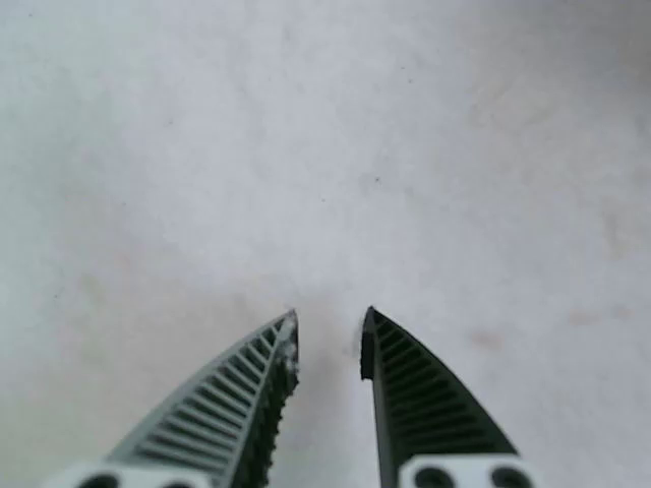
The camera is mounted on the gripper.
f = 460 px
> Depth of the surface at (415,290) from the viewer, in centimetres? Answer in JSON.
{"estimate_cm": 15.3}
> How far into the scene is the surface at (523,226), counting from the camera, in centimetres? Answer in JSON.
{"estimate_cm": 15.1}
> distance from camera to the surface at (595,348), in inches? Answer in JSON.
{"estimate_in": 5.7}
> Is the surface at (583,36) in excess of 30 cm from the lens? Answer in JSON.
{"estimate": false}
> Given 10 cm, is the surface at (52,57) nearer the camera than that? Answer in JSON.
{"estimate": false}
